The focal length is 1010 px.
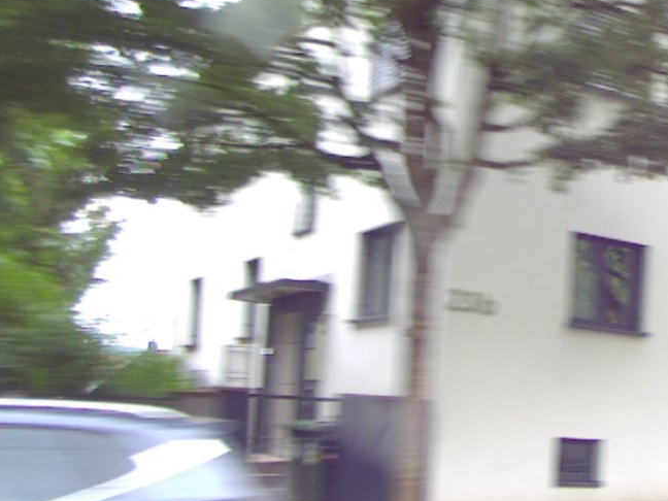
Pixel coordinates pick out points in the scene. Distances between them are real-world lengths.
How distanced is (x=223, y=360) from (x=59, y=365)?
601cm

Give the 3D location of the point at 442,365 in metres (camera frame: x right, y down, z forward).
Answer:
(1.29, 1.29, 12.01)

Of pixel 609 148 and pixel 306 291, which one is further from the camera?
pixel 306 291

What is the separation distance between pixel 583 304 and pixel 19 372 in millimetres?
6979

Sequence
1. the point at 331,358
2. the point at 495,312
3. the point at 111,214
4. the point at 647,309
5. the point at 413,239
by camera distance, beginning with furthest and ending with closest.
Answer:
the point at 111,214 > the point at 331,358 > the point at 647,309 > the point at 495,312 > the point at 413,239

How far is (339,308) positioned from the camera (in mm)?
14796

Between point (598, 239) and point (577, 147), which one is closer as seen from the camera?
point (577, 147)

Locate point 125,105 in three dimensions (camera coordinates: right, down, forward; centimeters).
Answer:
(-158, -106, 875)

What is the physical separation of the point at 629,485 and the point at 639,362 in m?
1.61

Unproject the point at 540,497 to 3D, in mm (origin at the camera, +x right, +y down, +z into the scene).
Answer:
(2561, 2960, 12361)

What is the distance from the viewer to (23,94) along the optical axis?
9.02 metres

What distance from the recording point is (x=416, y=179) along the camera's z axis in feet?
28.3

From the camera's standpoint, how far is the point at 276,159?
35.2 ft

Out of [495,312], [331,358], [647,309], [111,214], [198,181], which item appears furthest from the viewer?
[111,214]

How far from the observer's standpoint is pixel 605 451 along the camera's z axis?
12762 millimetres

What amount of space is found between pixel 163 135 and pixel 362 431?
14.3 ft

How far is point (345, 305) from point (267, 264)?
3.64 meters

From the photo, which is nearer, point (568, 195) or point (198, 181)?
point (198, 181)

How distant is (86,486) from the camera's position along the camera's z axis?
471cm

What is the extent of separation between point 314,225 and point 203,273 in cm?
609

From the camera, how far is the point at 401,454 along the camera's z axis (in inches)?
329

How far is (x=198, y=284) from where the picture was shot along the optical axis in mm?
21857

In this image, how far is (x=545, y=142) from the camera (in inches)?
357
